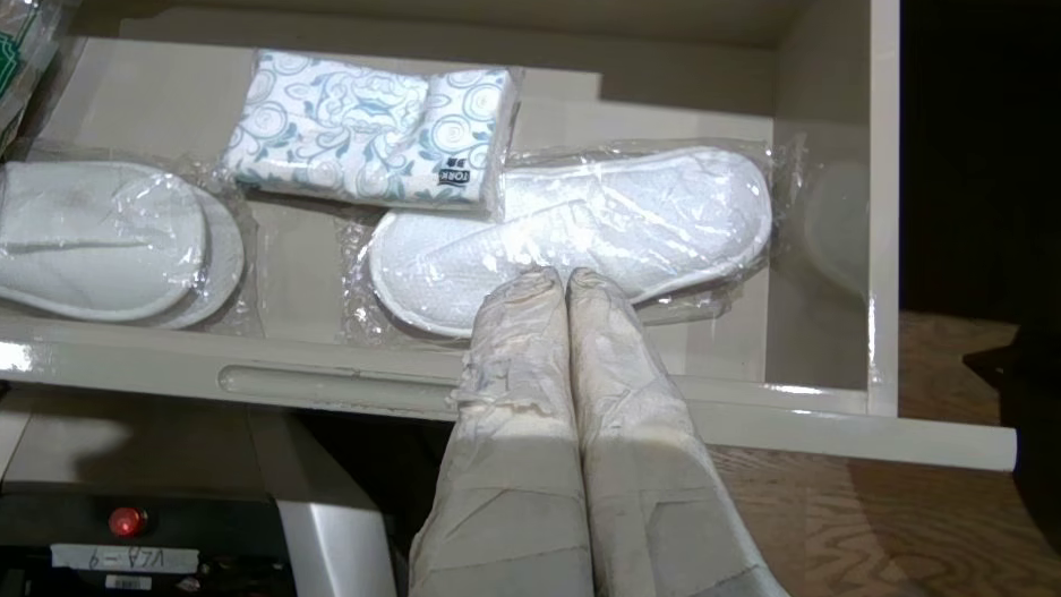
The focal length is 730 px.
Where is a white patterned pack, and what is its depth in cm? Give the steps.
Position in the image: (362, 135)
Opposite edges: (238, 120), (507, 142)
Size in pixels = √((507 − 238)² + (142 − 120)²) = 270 px
Physical size ≈ 18.8 cm
Depth = focal length × physical size ÷ size in pixels = 730 × 18.8 ÷ 270 = 50.8 cm
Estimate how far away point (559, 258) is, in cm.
47.7
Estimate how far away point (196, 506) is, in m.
0.637
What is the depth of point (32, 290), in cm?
46.5
